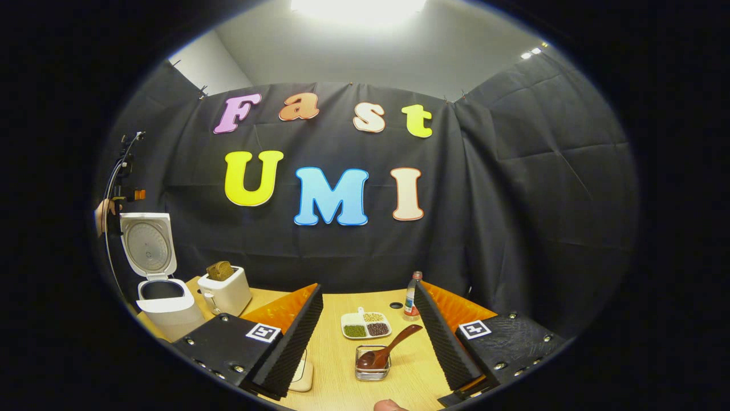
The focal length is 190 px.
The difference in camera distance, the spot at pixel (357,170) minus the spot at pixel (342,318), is 357 mm.
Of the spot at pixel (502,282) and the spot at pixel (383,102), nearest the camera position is the spot at pixel (502,282).
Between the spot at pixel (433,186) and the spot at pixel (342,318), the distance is 824 mm.
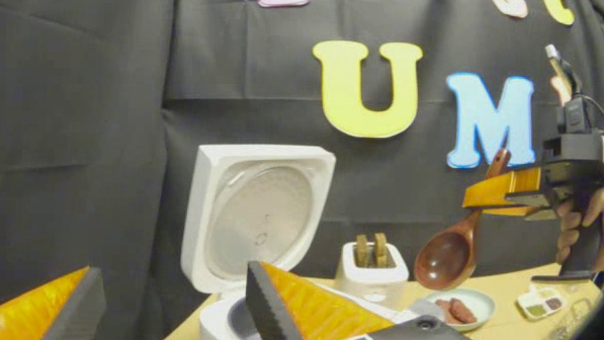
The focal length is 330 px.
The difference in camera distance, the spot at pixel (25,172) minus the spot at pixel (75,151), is -149 mm.
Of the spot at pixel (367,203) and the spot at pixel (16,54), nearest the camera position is the spot at pixel (16,54).
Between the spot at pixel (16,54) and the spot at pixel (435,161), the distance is 1170 mm.
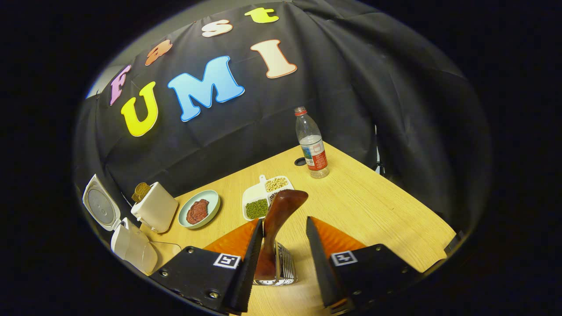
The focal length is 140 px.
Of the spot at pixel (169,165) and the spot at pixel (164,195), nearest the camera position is the spot at pixel (164,195).
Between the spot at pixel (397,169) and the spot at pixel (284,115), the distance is 596 mm.
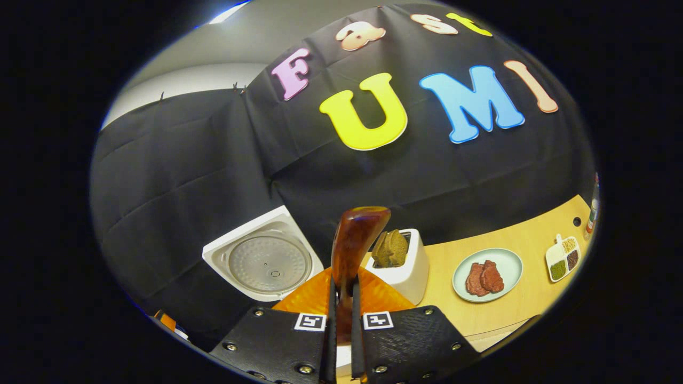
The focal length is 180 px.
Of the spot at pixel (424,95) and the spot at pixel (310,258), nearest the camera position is the spot at pixel (310,258).
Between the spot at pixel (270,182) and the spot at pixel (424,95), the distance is 976 mm.
